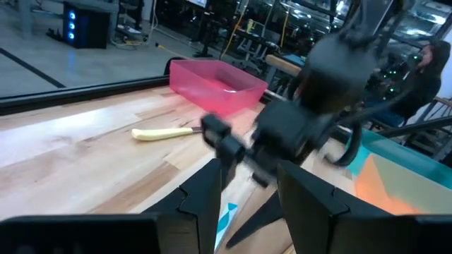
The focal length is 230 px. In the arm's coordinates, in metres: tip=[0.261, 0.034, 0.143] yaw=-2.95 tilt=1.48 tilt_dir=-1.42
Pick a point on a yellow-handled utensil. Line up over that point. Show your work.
Yellow-handled utensil: at (146, 135)
Spot straight below the gripper: below the image
Error right in the image ≈ -0.094 m
Error up in the image ≈ 0.224 m
Image right, in the arm's axes = (cos(yaw), sin(yaw)) = (cos(-2.95), sin(-2.95)) = (-0.982, -0.190)
Image up, in the arm's axes = (-sin(yaw), cos(yaw)) = (0.190, -0.982)
Move = error right · image right + error up · image up = -0.094 · (-0.982, -0.190) + 0.224 · (0.190, -0.982) = (0.135, -0.202) m
New position = tip + move = (0.261, 0.034) + (0.135, -0.202) = (0.396, -0.168) m
Length of the move = √(0.135² + (-0.202)²) = 0.243 m
Lined up to begin with (within 0.02 m)? 0.243 ≥ 0.02, so no
